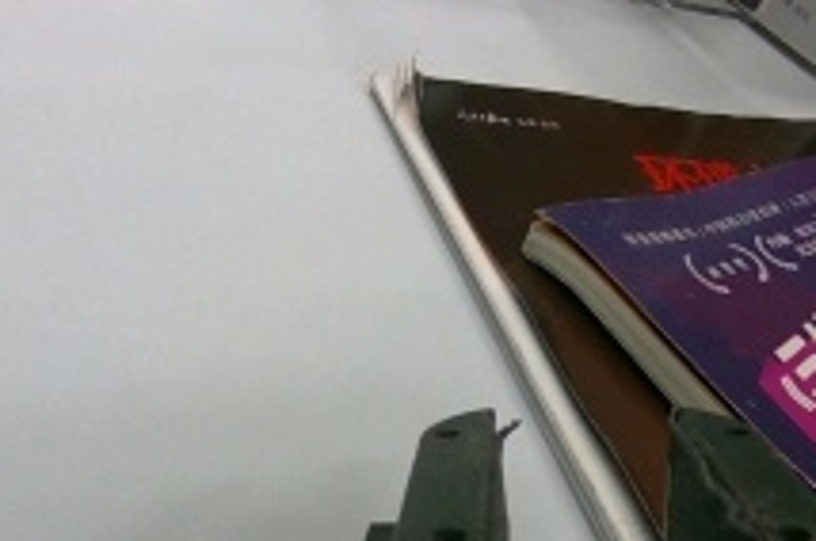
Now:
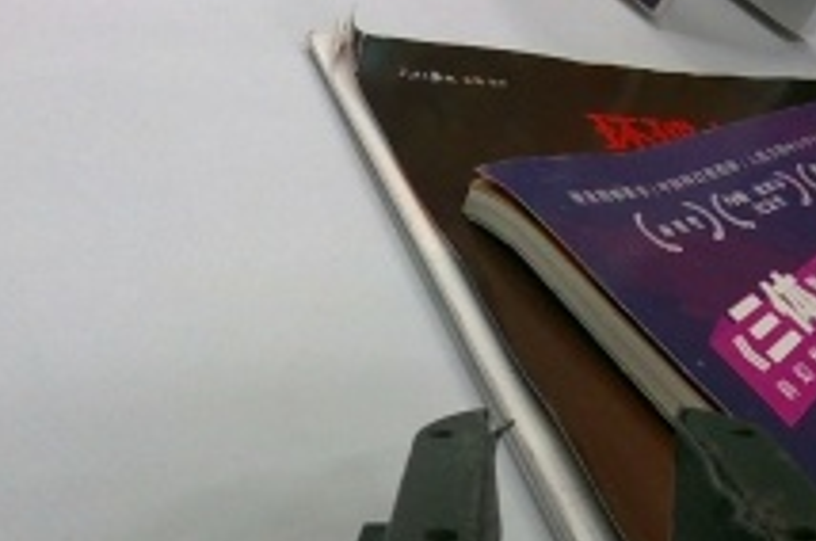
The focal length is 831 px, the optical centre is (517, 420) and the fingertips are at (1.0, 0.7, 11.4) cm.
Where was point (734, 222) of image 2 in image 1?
[777, 264]
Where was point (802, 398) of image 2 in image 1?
out of view
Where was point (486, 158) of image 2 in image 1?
[544, 200]
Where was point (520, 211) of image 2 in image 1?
[578, 253]
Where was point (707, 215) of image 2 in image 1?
[752, 257]
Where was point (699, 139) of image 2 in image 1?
[742, 181]
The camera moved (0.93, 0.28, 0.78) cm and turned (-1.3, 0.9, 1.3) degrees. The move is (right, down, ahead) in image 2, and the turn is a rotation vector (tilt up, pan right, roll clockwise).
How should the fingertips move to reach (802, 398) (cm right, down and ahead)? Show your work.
Same point in image 1: out of view, so can't triangulate
Depth by eye ≈ 16.8 cm
Right of the camera = (x - centre x) × depth / focal length = (802 - 517) × 16.8 / 831 = 5.8 cm
Down from the camera = (y - centre y) × depth / focal length = (398 - 420) × 16.8 / 831 = -0.4 cm
Offset = (right, down, depth) - fingertips = (5.8, -0.4, 16.8) - (1.0, 0.7, 11.4) = (4.8, -1.1, 5.4) cm
Would the fingertips close on that exact spot? no
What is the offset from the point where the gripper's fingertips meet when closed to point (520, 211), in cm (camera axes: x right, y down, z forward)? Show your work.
Same point in image 1: (578, 253)
Lens distortion: small
With the camera's turn undone = (578, 253) rotated by (1.3, -0.9, -1.3) degrees = (561, 232)
Parallax in x = 561 - 520 = 41 px
Pixels from centre = 561 - 517 = 44 px
Depth = (focal length × move right - pixels from centre × move ahead) / parallax = (831 × 0.93 - 44 × 0.78) / 41 = (772.83 - 34.32) / 41 = 738.51 / 41 = 18.0 cm
Right of the camera = (x - centre x) × depth / focal length = (520 - 517) × 18.0 / 831 = 0.1 cm
Down from the camera = (y - centre y) × depth / focal length = (211 - 420) × 18.0 / 831 = -4.5 cm
Offset = (right, down, depth) - fingertips = (0.1, -4.5, 18.0) - (1.0, 0.7, 11.4) = (-0.9, -5.2, 6.6) cm
Would the fingertips close on that exact spot? no
